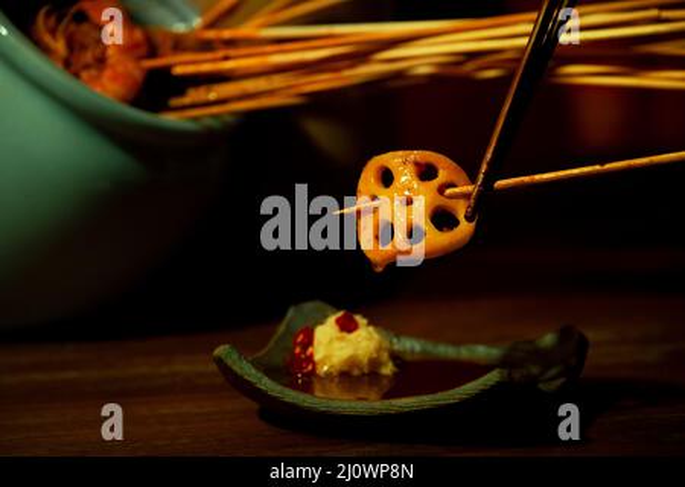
The green leaf-shaped dish near (504,369) — how long is it? Use millimetres. A rough figure will do.
Maybe 145 millimeters.
